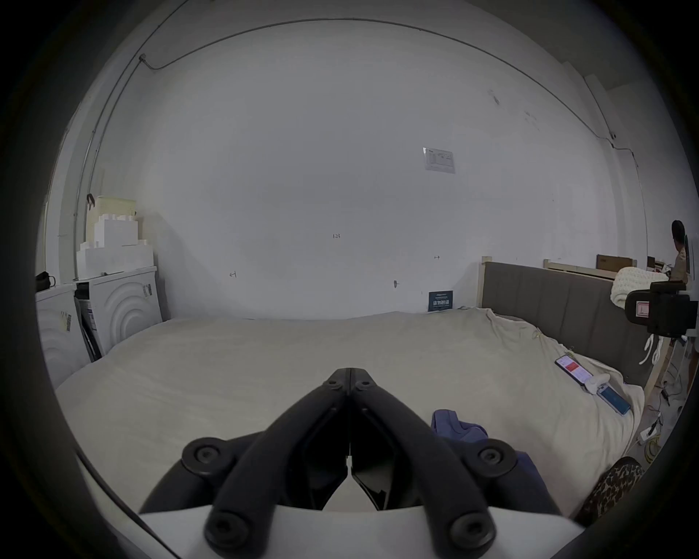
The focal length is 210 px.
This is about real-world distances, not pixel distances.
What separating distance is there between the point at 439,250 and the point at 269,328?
1.067 meters

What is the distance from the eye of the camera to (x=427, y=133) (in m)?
1.073

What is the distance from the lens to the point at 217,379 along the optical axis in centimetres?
50.3

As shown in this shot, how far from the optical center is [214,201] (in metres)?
1.054

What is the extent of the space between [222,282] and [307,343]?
0.731m

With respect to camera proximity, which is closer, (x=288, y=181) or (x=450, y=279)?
(x=288, y=181)

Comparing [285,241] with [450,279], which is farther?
[450,279]

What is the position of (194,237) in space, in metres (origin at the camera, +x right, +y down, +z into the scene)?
(-1.009, -0.280, 1.074)

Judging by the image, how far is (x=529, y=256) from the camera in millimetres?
1245

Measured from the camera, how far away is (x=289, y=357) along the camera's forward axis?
0.683 metres

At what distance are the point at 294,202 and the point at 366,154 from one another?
0.513 m

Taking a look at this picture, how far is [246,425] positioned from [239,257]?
3.255 feet

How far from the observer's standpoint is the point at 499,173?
3.723ft

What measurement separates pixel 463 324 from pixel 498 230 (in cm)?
81.4

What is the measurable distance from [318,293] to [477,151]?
1.487m

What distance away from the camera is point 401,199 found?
3.716 feet

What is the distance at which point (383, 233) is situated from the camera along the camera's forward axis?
115.6cm

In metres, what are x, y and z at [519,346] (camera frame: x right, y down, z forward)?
(0.667, 0.260, 0.605)

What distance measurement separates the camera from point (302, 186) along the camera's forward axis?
108.5 cm

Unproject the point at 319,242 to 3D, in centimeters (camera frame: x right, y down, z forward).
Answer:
(-17.4, -21.2, 113.9)
